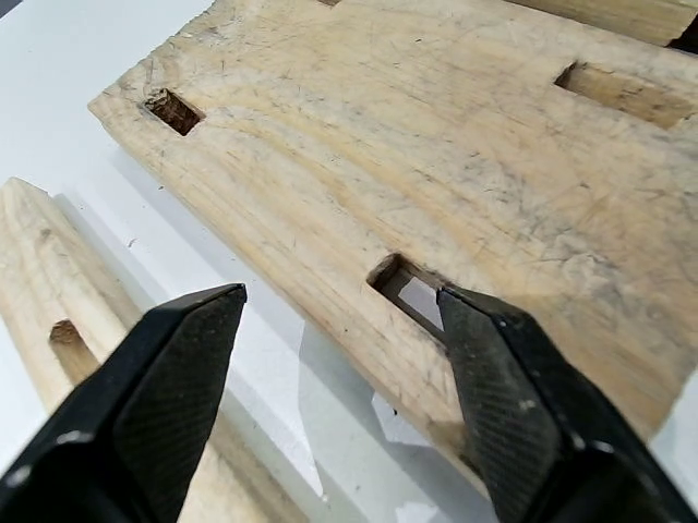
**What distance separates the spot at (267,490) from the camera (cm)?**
10.0 centimeters

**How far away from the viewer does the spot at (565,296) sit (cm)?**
8.6 centimeters

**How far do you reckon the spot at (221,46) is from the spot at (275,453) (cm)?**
18.6 centimeters

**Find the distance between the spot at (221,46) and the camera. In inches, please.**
6.4 inches

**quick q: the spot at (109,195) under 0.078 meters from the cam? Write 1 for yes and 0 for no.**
0

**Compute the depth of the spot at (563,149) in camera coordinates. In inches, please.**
4.0 inches

